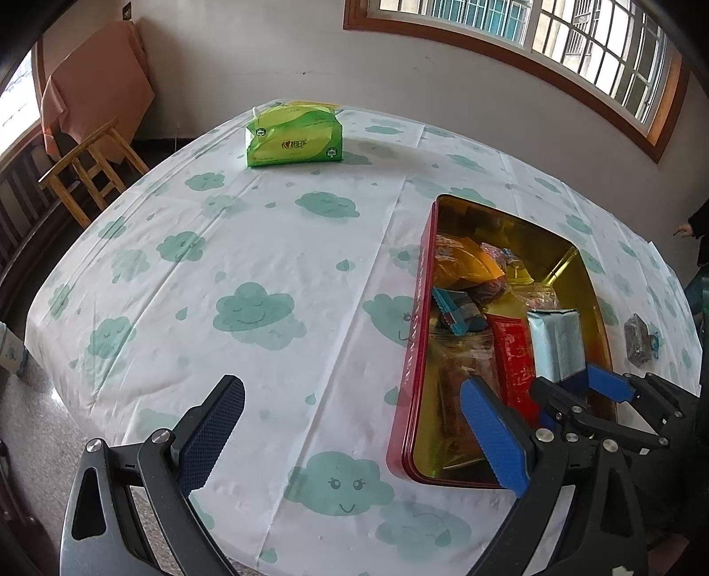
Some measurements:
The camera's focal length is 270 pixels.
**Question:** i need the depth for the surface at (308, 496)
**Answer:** 13.8 cm

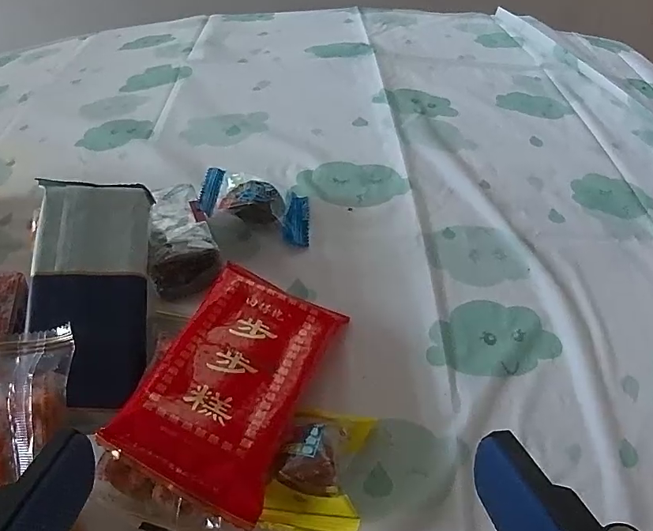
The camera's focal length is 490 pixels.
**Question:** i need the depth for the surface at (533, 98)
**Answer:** 38.4 cm

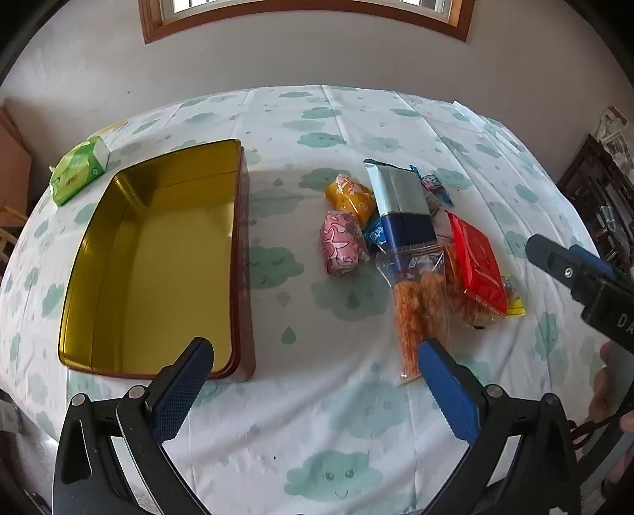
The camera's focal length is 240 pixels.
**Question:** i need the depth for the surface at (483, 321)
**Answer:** 16.7 cm

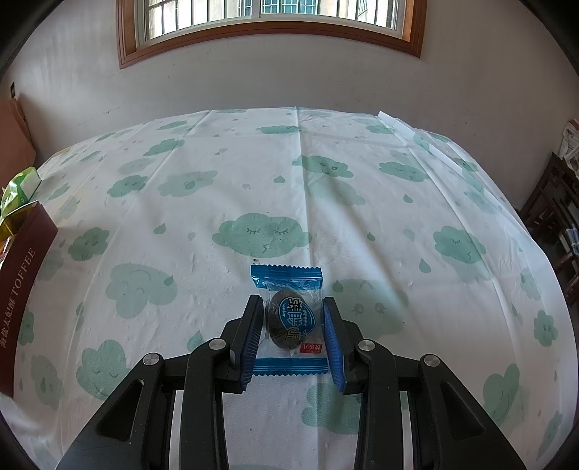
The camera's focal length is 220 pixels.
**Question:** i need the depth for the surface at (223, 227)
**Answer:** 17.0 cm

